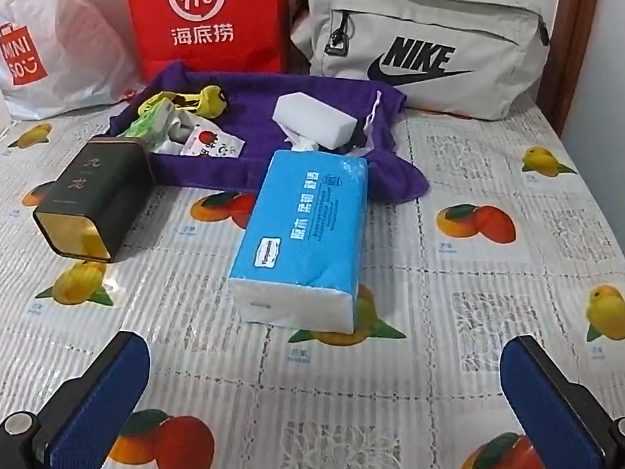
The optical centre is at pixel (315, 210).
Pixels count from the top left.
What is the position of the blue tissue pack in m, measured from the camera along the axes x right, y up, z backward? (-0.021, -0.030, -0.289)
